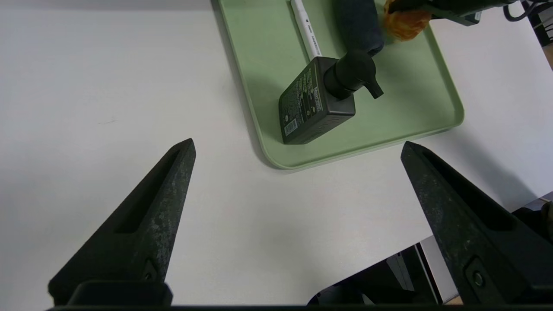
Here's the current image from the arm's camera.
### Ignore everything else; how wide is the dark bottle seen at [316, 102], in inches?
About 2.6 in, judging by the image.

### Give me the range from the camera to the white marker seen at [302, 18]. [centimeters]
Approximately 38.5 cm.

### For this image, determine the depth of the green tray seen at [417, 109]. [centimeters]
It's about 44.7 cm away.

